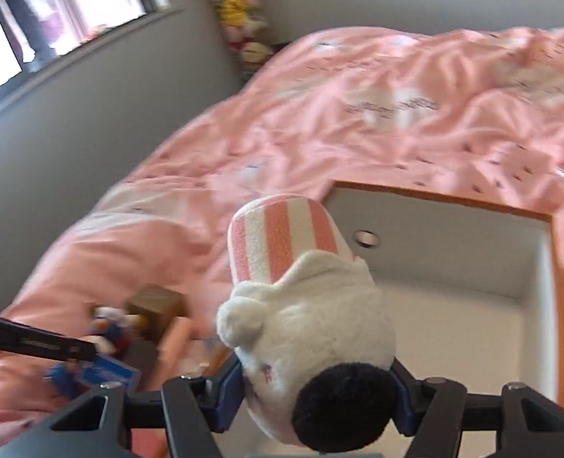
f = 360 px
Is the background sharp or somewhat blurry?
Somewhat blurry.
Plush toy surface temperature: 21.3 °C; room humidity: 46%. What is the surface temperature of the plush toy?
21.3 °C
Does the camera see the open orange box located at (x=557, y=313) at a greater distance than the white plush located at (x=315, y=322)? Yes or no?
yes
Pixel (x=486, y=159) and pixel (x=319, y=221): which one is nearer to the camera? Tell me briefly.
Pixel (x=319, y=221), by the look of it.
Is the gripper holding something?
Yes, a plush toy.
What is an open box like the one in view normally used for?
Holding or storing things.
